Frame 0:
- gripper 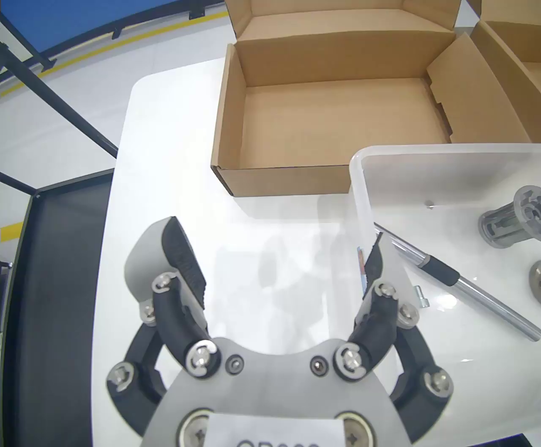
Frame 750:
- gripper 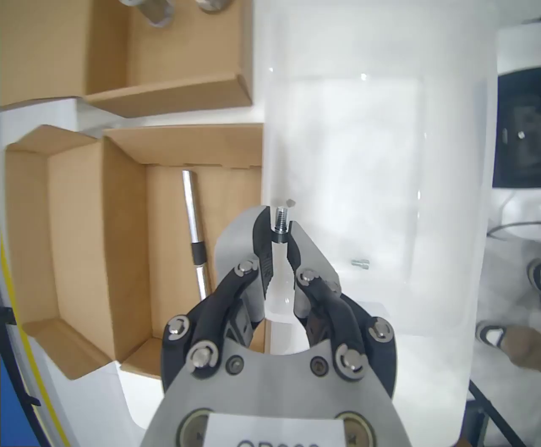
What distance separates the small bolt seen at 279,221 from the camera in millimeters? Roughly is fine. 127
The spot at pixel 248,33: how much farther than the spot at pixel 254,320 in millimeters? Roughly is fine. 151
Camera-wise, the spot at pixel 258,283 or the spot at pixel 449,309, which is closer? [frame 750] spot at pixel 258,283
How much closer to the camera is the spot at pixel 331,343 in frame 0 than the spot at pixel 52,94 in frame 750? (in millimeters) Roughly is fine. 183
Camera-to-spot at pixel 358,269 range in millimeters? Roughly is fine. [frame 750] 277
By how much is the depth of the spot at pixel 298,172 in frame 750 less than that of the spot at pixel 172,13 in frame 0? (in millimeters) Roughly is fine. 1315
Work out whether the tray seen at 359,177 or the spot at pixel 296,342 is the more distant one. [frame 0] spot at pixel 296,342
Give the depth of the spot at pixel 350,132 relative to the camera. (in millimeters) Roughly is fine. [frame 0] 290
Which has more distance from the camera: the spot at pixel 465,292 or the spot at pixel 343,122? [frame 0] spot at pixel 343,122
